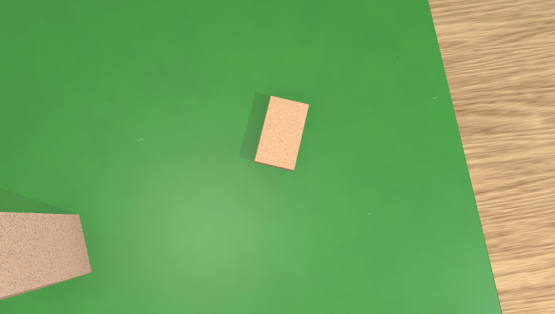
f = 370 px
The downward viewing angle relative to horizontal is 80°.
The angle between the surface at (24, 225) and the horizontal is 90°.
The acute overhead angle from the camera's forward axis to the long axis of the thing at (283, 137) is 12°.
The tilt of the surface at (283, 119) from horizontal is 0°.
